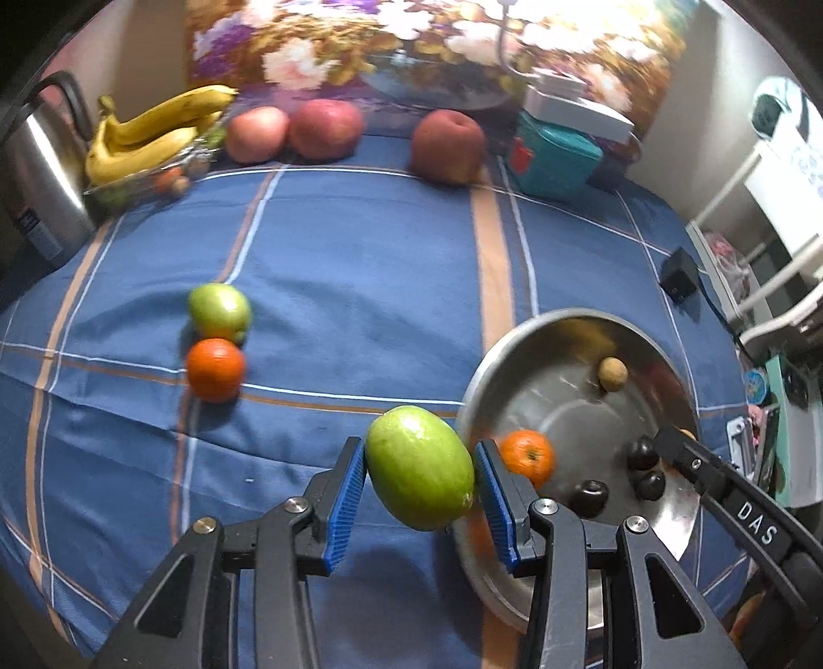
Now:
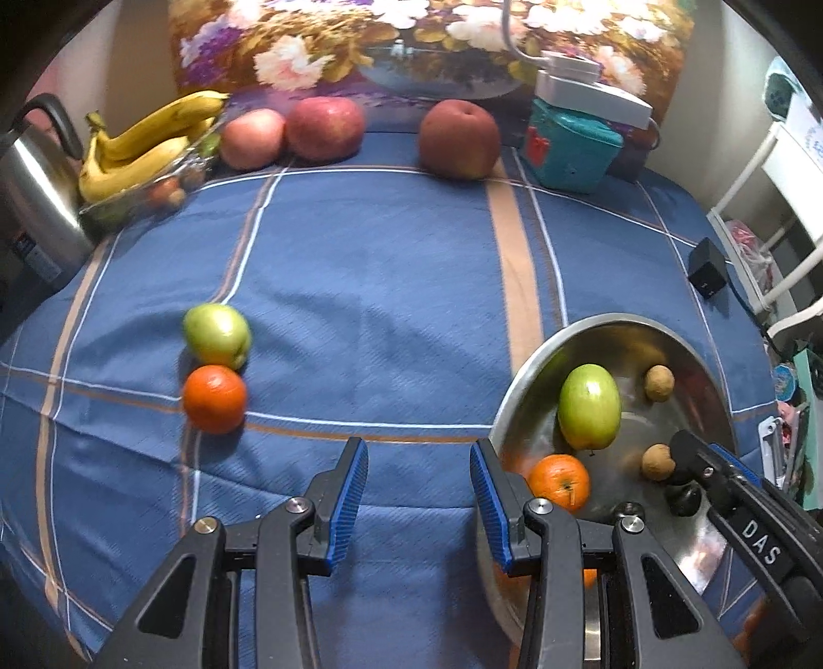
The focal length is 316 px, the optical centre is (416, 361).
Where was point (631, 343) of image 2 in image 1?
[594, 336]
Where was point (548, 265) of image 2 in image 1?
[523, 265]
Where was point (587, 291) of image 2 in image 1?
[558, 289]
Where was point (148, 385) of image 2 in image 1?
[148, 359]
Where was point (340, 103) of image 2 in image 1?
[341, 106]
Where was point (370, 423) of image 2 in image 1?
[357, 396]
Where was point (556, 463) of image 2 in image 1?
[523, 437]
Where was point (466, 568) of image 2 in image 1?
[442, 533]
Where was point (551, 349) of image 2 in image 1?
[519, 337]
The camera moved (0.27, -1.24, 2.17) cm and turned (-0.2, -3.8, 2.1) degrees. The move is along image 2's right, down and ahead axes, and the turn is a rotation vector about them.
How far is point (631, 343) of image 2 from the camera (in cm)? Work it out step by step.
Same point in image 1: (594, 336)
Lens distortion: too large to triangulate
Depth ~ 18.2 cm
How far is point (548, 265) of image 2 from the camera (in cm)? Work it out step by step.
Same point in image 1: (523, 265)
Lens distortion: too large to triangulate
Depth ~ 21.5 cm
